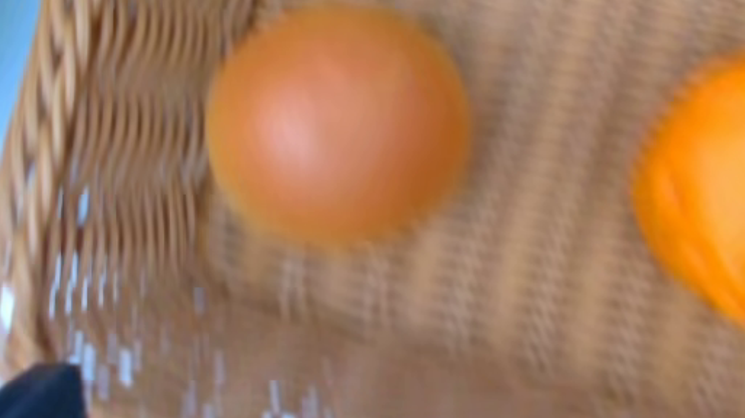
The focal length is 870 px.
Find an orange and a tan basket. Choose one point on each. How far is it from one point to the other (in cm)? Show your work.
Orange: at (339, 121), depth ≈ 21.1 cm
Tan basket: at (503, 360), depth ≈ 27.1 cm
Offset in the image plane ≈ 8.5 cm
Depth offset = 27.1 - 21.1 = 6.0 cm
Total distance = sqrt(offset in the image plane^2 + depth offset^2) = sqrt(8.5^2 + 6.0^2) = 10.4 cm
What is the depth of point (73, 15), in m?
0.20
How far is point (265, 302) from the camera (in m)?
0.27
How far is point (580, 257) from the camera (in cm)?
27.3
